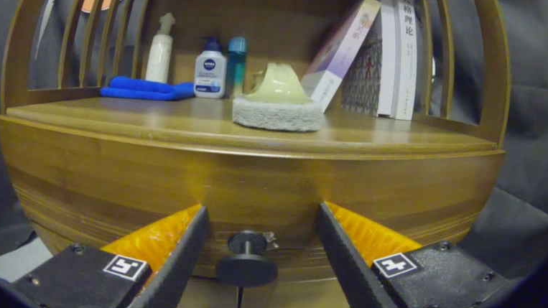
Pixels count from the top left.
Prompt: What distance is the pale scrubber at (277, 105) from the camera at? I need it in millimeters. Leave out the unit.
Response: 162

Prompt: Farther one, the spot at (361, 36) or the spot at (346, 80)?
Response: spot at (346, 80)

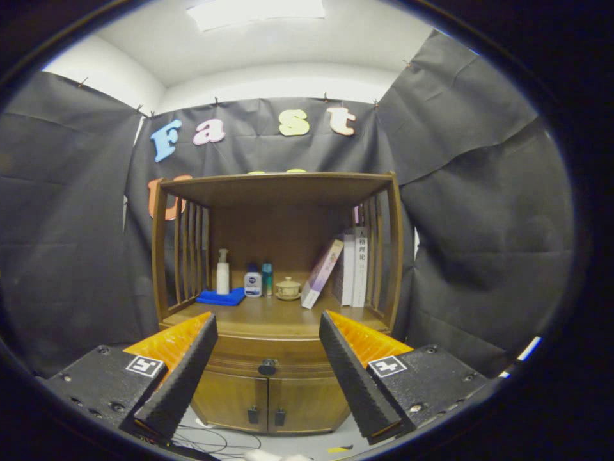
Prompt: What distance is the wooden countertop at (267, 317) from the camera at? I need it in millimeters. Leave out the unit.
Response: 488

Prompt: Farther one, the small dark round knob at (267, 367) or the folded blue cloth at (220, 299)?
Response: folded blue cloth

